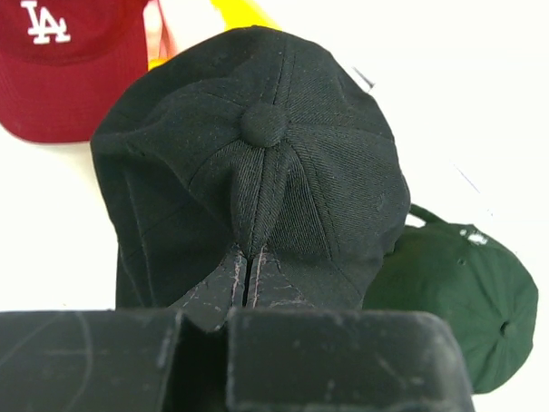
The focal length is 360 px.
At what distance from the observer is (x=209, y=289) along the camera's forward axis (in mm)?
93

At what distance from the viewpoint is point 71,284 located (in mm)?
402

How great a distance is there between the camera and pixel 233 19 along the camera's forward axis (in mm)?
465

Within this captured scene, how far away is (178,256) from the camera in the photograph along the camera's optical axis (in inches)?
5.94

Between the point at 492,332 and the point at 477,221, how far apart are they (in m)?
0.392

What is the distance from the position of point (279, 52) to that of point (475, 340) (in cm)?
29.8

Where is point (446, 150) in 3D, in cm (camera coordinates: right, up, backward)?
(30.0, 9.8, -62.7)

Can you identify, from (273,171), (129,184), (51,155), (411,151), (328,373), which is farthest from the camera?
(411,151)

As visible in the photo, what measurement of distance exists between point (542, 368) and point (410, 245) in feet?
1.923

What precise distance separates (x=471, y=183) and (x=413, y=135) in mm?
152

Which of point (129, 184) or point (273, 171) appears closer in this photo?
point (273, 171)

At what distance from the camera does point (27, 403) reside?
2.9cm

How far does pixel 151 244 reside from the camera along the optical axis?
0.506 ft

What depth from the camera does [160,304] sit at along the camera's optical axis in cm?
15.2

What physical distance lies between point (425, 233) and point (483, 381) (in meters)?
0.142

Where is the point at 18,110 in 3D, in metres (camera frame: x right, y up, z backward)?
(-0.249, 0.093, -0.340)

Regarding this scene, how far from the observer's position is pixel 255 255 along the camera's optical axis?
0.407 ft

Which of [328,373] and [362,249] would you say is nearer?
[328,373]

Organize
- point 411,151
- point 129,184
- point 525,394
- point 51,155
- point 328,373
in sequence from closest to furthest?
point 328,373
point 129,184
point 51,155
point 411,151
point 525,394

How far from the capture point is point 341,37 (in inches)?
21.77

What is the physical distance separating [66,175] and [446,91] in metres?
0.605

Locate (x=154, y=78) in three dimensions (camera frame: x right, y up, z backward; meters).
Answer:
(-0.059, 0.063, -0.174)
